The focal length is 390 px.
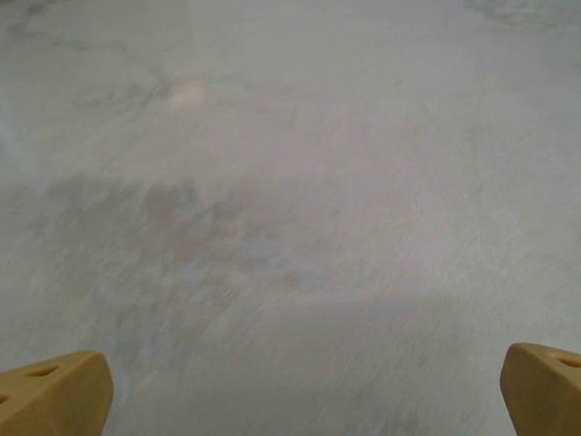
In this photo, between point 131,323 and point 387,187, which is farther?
point 387,187

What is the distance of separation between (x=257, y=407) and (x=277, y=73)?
21.1cm

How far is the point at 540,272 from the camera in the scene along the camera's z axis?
168 mm

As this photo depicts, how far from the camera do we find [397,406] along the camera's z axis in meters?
0.134

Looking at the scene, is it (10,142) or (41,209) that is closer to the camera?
(41,209)

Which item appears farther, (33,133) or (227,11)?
(227,11)

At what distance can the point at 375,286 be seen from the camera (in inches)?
6.45

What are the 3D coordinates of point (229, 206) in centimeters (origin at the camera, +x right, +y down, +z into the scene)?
(-3.0, -0.5, 19.1)

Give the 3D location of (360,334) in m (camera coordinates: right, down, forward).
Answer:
(0.027, 0.045, 0.151)

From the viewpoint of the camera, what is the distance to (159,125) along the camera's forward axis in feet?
0.754

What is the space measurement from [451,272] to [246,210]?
9.7cm

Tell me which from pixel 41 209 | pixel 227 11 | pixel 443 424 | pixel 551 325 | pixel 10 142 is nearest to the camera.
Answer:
pixel 443 424

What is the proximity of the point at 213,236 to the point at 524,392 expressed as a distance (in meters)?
0.134

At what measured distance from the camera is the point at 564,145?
22.2cm

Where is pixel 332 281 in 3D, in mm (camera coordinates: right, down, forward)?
(18, 27, 165)

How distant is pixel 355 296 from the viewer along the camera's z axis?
161 mm

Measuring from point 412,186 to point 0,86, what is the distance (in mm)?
263

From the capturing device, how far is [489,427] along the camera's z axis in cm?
13.0

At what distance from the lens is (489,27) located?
314 mm

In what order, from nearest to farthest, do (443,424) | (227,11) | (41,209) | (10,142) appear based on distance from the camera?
1. (443,424)
2. (41,209)
3. (10,142)
4. (227,11)

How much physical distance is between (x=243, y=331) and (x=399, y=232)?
3.31 inches

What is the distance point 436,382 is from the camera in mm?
139

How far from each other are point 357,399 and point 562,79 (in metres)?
0.265
